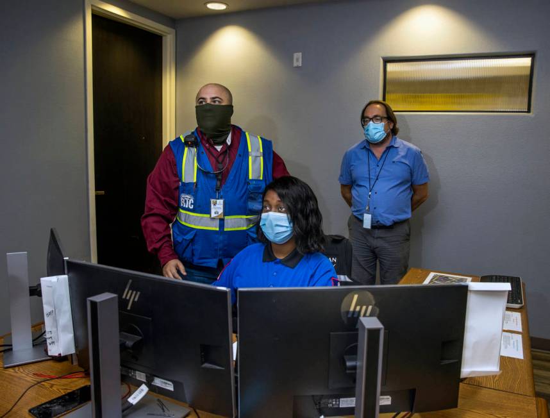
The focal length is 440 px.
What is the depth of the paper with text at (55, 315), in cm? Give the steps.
Edge pixels: (53, 276), (61, 356)
Physical span ≈ 23.9 cm
Apparent span = √((61 − 53)² + (356 − 276)²) = 80 px
Distance from the camera = focal length × physical span / apparent span = 440 × 23.9 / 80 = 131.4 cm
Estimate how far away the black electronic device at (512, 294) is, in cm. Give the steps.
Edge pixels: (479, 281), (522, 281)
Physical span ≈ 21.3 cm
Apparent span = 522 − 479 = 43 px
Distance from the camera = focal length × physical span / apparent span = 440 × 21.3 / 43 = 218.0 cm
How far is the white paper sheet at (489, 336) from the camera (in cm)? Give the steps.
Edge pixels: (489, 282), (481, 376)
Physical span ≈ 24.5 cm
Apparent span = √((489 − 481)² + (376 − 282)²) = 94 px
Distance from the camera = focal length × physical span / apparent span = 440 × 24.5 / 94 = 114.7 cm
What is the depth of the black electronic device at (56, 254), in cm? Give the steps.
Edge pixels: (52, 227), (56, 275)
Physical span ≈ 15.3 cm
Apparent span = √((56 − 52)² + (275 − 227)²) = 48 px
Distance from the camera = focal length × physical span / apparent span = 440 × 15.3 / 48 = 140.2 cm
